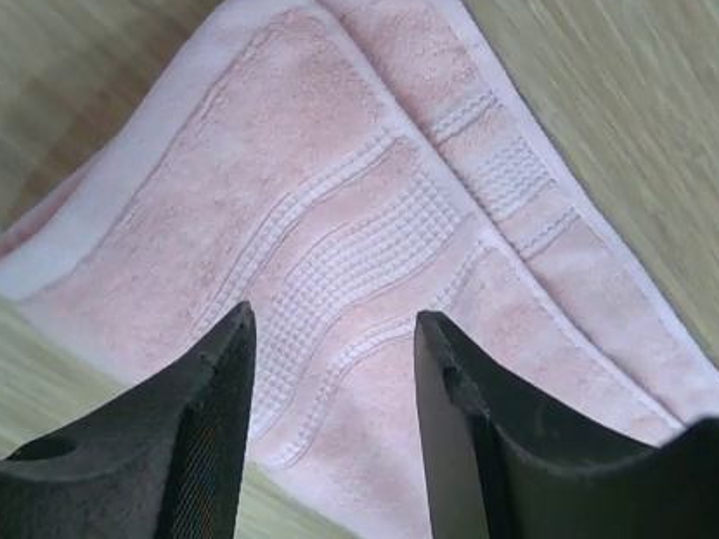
Euclidean distance pixel column 172, row 368 to pixel column 636, row 198 (centimetres): 21.7
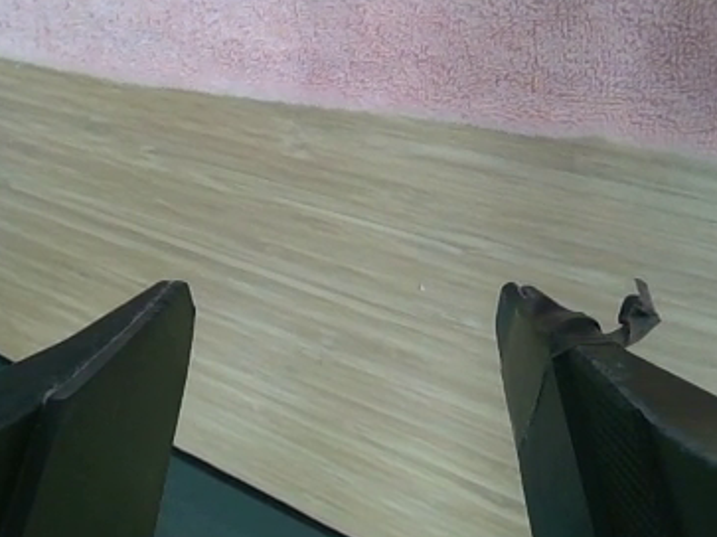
Euclidean distance pixel column 180, row 6 to pixel column 291, row 496 (centimetres): 22.8
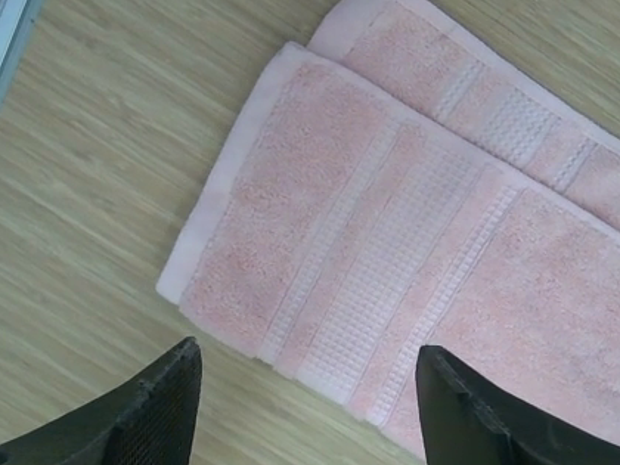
Euclidean distance pixel column 474, row 347 to pixel column 93, row 121 (centimetres): 22.9
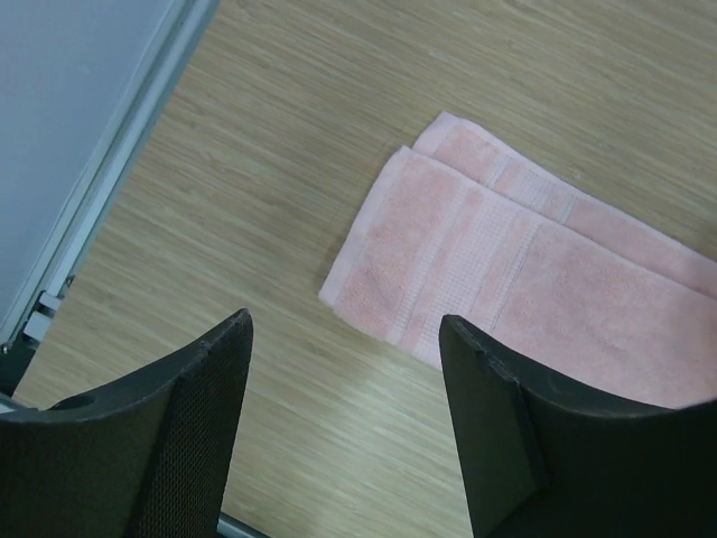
Euclidean distance pixel column 166, row 405 to pixel column 520, row 250 (centimetres): 32.6
